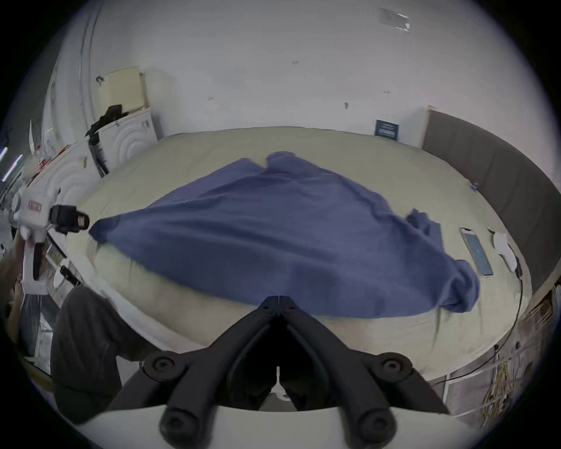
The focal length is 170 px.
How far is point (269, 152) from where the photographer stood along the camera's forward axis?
0.542 meters

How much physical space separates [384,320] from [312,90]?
1191mm

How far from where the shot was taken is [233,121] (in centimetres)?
105.7

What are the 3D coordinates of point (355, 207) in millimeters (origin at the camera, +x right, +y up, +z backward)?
(147, 34, -304)

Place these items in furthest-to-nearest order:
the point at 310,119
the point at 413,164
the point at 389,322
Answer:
the point at 310,119
the point at 413,164
the point at 389,322

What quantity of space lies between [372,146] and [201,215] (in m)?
0.761

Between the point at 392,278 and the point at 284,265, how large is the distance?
0.161 metres

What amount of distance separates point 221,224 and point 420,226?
383 millimetres

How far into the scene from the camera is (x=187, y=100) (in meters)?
0.963

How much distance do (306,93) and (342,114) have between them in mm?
278

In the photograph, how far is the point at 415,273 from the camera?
19.5 cm

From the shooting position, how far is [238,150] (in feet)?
1.899

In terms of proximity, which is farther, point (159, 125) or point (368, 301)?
point (159, 125)

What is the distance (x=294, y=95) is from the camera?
0.873m

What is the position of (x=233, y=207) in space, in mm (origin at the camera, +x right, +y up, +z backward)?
(-90, 34, -307)

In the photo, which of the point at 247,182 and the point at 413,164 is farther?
the point at 413,164

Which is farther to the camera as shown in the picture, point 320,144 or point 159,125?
point 159,125

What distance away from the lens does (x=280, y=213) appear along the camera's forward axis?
29.4 cm

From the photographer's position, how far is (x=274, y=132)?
80.9 cm

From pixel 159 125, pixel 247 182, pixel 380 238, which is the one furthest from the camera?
pixel 159 125

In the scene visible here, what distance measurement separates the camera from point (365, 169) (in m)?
0.442

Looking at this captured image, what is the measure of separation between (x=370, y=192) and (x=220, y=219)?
1.052ft

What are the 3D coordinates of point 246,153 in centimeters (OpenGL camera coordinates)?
(-11.8, 25.0, -54.0)
